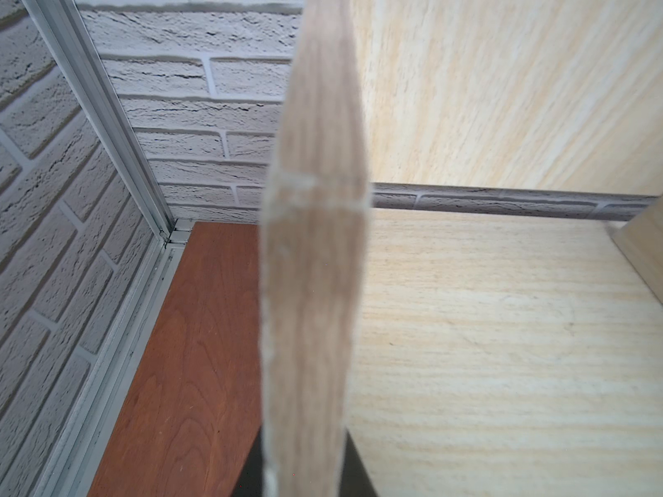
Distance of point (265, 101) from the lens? About 0.373 m.
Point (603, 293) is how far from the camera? Depth: 0.167 m.
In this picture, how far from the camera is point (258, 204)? It's about 0.502 m away.
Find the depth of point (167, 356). 0.357 m or so.
